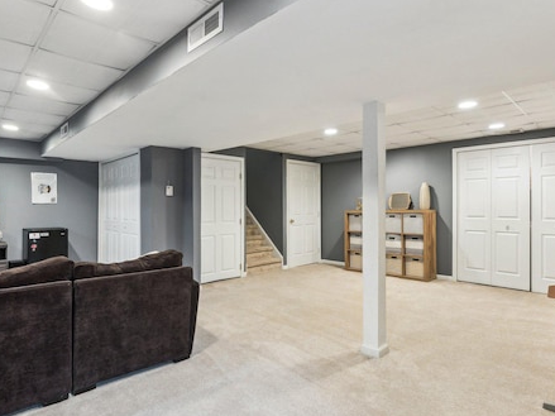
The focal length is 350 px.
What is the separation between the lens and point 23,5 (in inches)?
77.3

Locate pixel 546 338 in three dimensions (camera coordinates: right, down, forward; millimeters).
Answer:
(2557, 1243, 3362)

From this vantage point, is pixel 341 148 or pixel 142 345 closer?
pixel 142 345

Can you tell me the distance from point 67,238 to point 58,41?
4.74 metres

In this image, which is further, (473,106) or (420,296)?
(420,296)

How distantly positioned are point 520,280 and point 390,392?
4.04 m

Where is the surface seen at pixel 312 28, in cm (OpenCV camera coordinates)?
(17, -90, 177)

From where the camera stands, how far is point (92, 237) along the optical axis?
6.59 m

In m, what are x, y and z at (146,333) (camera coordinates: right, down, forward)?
(-1.00, 0.95, 2.60)

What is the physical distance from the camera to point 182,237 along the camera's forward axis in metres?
5.39

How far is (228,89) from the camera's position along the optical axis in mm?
2659

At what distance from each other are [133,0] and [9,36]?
3.51ft

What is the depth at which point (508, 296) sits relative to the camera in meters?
4.89

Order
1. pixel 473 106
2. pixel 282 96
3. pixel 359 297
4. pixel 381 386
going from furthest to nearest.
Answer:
1. pixel 359 297
2. pixel 473 106
3. pixel 282 96
4. pixel 381 386

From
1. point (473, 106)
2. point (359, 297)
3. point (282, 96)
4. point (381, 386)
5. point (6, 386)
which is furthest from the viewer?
point (359, 297)

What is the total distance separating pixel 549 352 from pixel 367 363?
1.64m

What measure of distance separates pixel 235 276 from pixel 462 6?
17.1ft

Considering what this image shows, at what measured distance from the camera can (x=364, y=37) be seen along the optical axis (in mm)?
1873

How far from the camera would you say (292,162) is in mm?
7264

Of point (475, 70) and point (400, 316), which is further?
point (400, 316)

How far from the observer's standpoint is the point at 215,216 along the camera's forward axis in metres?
5.83

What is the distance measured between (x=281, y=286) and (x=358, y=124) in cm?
269

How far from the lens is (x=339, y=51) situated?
6.69ft
